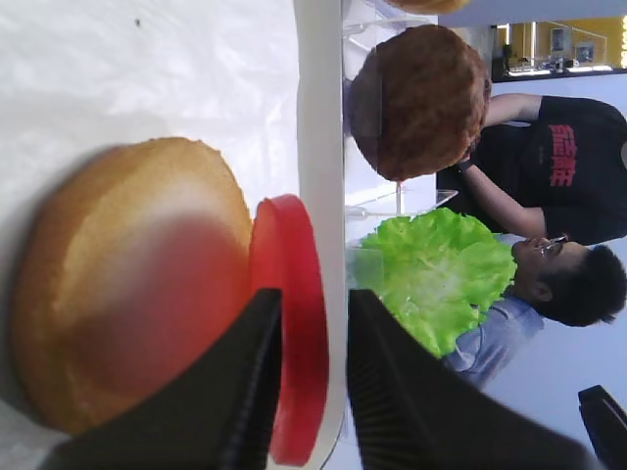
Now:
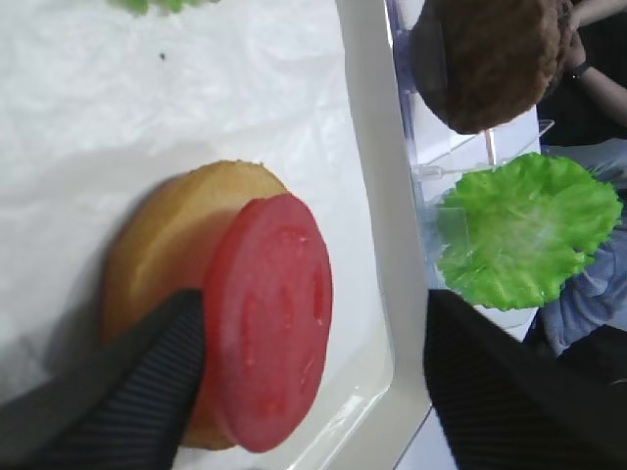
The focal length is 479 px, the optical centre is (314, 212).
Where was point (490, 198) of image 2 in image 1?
[404, 246]
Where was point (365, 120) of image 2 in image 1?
[308, 147]
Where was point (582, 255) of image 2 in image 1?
[477, 311]
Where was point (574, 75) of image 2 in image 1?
[460, 170]
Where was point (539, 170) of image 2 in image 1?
[449, 225]
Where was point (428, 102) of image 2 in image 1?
[361, 147]
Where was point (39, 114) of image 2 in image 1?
[4, 34]
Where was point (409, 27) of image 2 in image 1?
[350, 78]
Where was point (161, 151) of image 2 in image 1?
[119, 114]
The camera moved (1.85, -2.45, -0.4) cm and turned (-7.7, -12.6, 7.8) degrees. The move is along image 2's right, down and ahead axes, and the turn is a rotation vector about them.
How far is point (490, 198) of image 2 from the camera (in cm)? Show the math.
Same point in image 1: (404, 246)
Lens distortion: small
Without the rotation = (404, 246) rotated by (7.7, 12.6, -7.8) degrees = (519, 161)
Parallax in y = 161 - 198 = -37 px
Pixels from centre = 161 - 212 = -51 px
Depth = (focal length * move down - pixels from centre * move ahead) / parallax = (479 * (-2.45) - (-51) * (-0.4)) / (-37) = (-1173.55 - 20.4) / (-37) = -1193.95 / (-37) = 32.3 cm
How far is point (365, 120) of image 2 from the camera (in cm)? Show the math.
Same point in image 1: (308, 147)
Lens distortion: small
Without the rotation = (308, 147) rotated by (7.7, 12.6, -7.8) degrees = (402, 72)
Parallax in y = 72 - 120 = -48 px
Pixels from centre = 72 - 212 = -140 px
Depth = (focal length * move down - pixels from centre * move ahead) / parallax = (479 * (-2.45) - (-140) * (-0.4)) / (-48) = (-1173.55 - 56) / (-48) = -1229.55 / (-48) = 25.6 cm
